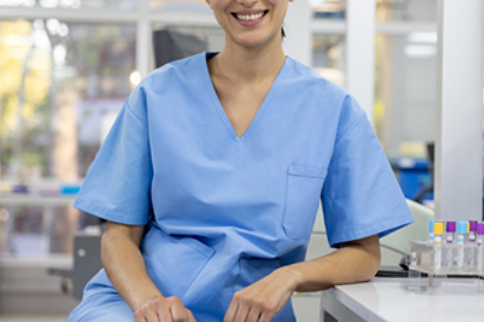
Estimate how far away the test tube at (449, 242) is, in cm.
123.7
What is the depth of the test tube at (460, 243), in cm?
123.8
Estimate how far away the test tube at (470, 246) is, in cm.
123.7
